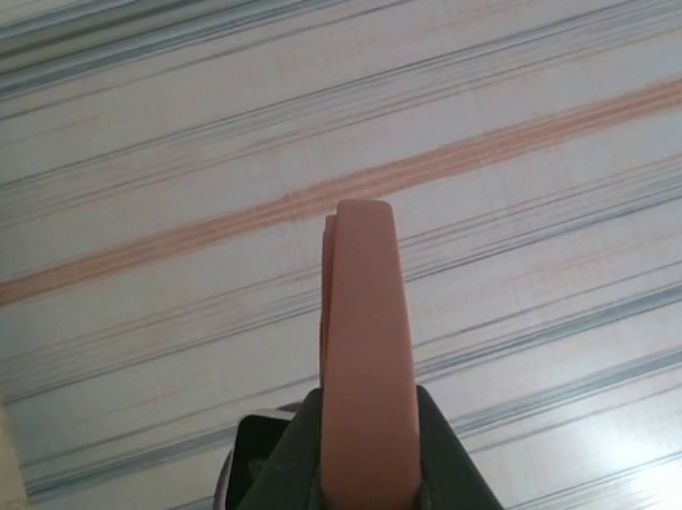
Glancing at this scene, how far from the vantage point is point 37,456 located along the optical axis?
70.4cm

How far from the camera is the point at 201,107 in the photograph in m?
0.686

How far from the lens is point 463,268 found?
699 millimetres

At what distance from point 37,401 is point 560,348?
1.978ft

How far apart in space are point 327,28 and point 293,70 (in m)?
0.063

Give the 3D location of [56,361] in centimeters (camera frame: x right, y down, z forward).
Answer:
(-32.3, 12.0, 70.0)

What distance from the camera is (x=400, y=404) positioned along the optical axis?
7.8 centimetres

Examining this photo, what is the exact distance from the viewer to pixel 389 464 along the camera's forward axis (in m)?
0.073

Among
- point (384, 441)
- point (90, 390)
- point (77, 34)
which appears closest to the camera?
point (384, 441)

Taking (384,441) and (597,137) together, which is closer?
(384,441)

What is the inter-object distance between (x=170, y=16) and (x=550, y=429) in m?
0.644

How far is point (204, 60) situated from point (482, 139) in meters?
0.335

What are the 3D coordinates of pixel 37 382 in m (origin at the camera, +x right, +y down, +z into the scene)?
(-0.344, 0.144, 0.700)

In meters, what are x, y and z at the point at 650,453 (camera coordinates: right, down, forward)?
(0.363, 0.233, 0.710)

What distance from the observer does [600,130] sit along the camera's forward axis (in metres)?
0.690

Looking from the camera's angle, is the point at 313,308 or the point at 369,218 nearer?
the point at 369,218

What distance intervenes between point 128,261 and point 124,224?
4.3 centimetres

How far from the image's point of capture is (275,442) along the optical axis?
24.7cm

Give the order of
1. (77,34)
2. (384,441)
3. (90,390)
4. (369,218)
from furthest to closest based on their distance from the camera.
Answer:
(90,390), (77,34), (369,218), (384,441)

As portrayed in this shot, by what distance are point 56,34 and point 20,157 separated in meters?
0.146

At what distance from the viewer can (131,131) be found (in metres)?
0.687

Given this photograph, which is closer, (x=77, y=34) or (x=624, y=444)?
(x=77, y=34)

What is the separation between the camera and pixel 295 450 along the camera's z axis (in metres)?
0.077
